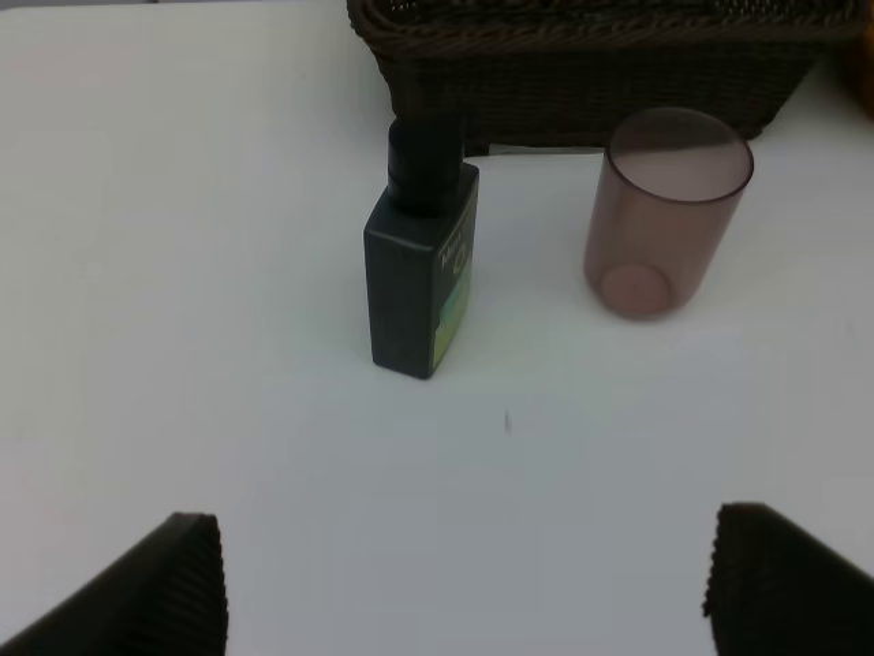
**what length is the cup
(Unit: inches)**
4in

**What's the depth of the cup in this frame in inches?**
15in

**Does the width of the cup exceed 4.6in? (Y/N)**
N

